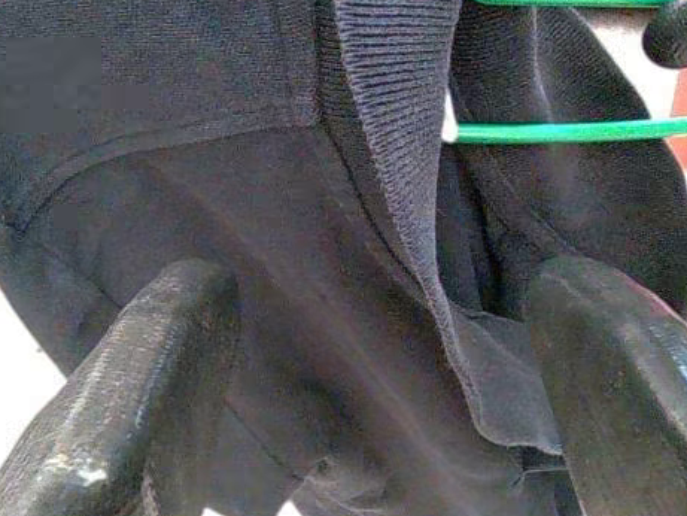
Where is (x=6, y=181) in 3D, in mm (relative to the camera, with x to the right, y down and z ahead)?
(-83, -19, 149)

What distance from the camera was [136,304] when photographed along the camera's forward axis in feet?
0.256

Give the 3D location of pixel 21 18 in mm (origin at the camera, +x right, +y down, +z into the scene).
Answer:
(-68, -50, 126)

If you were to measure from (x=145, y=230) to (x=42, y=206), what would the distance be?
1.04 inches

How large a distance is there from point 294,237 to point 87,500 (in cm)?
9.4

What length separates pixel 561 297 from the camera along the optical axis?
90mm

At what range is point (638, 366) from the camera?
0.223 feet

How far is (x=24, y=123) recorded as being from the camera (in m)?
0.140

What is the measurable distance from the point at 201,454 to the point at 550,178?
0.126 metres

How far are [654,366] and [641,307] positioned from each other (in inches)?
0.43

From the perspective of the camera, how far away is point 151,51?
4.76 inches

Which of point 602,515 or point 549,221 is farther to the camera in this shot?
point 549,221

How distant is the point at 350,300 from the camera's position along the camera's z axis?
16.1 centimetres

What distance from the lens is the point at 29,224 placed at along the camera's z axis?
15.4 cm

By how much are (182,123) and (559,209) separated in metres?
0.107

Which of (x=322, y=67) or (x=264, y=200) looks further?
(x=264, y=200)

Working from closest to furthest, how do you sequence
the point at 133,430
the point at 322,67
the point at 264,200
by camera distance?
1. the point at 133,430
2. the point at 322,67
3. the point at 264,200

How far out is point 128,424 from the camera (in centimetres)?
6.1

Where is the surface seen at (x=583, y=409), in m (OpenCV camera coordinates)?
(0.032, 0.020, 0.082)

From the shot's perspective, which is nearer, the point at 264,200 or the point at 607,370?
the point at 607,370

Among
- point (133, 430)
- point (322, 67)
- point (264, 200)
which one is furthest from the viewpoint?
point (264, 200)

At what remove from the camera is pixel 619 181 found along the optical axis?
176 millimetres
